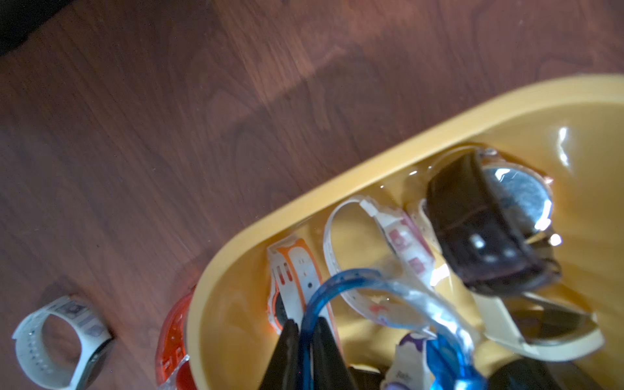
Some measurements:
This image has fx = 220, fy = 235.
- jaw tips to the white watch at <53, 377> forward along the tool axis: 3.7 cm
- claw alignment to the white watch at <53, 377>: left by 21.4 cm, down by 12.0 cm
